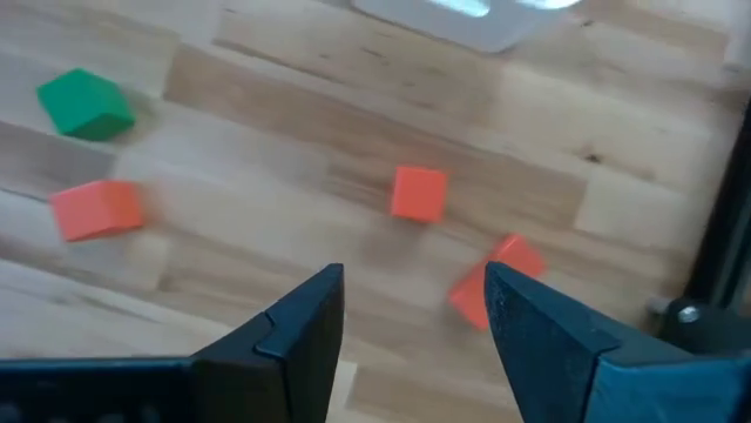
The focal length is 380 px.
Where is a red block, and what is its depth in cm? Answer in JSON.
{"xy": [97, 210], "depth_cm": 22.2}
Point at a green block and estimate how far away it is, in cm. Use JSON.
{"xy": [82, 99], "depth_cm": 21.9}
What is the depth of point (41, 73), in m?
0.25
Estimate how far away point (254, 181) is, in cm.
25.1
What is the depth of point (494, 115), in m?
0.25
